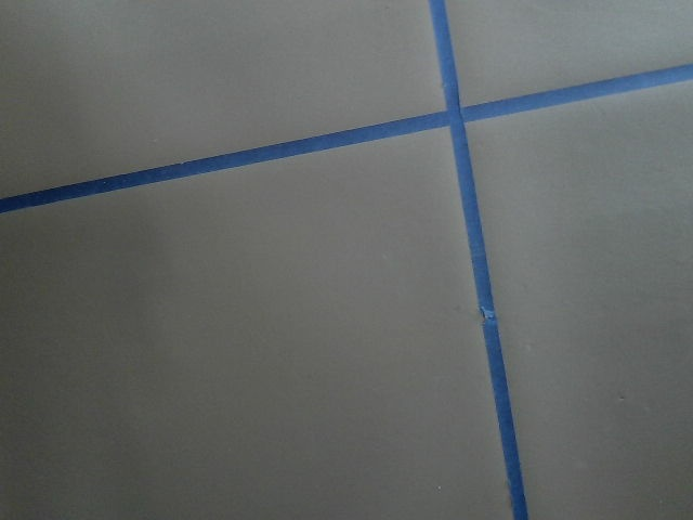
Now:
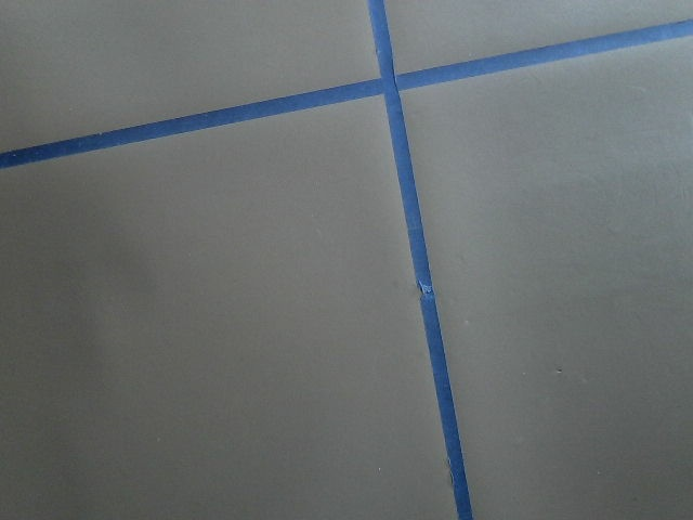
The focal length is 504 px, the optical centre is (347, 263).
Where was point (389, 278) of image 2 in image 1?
[452, 303]
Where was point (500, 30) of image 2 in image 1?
[566, 63]
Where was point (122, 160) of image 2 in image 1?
[202, 188]
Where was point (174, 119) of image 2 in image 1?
[250, 150]
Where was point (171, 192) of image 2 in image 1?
[246, 218]
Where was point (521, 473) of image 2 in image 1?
[581, 499]
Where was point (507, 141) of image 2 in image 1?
[571, 171]
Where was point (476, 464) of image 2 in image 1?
[536, 487]
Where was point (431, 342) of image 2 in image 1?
[492, 367]
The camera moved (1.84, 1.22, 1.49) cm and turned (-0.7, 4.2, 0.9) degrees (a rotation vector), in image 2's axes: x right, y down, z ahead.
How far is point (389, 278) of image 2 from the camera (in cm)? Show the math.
In image 1: (452, 303)
Lens distortion: small
Without the rotation = (452, 303) rotated by (0.7, -4.2, -0.9) degrees = (414, 295)
Shift in x = 414 - 389 = 25 px
Pixels from centre = 414 - 347 = 67 px
Depth = (focal length · move right - pixels from centre · move ahead) / shift = (504 · 1.84 - 67 · 1.49) / 25 = (927.36 - 99.83) / 25 = 827.53 / 25 = 33.1 cm
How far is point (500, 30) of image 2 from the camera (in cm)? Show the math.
In image 1: (566, 63)
Lens distortion: small
Without the rotation = (566, 63) rotated by (0.7, -4.2, -0.9) degrees = (521, 59)
Shift in y = 59 - 30 = 29 px
Pixels from centre = 59 - 263 = -204 px
Depth = (focal length · move down - pixels from centre · move ahead) / shift = (504 · 1.22 - (-204) · 1.49) / 29 = (614.88 - (-303.96)) / 29 = 918.84 / 29 = 31.7 cm
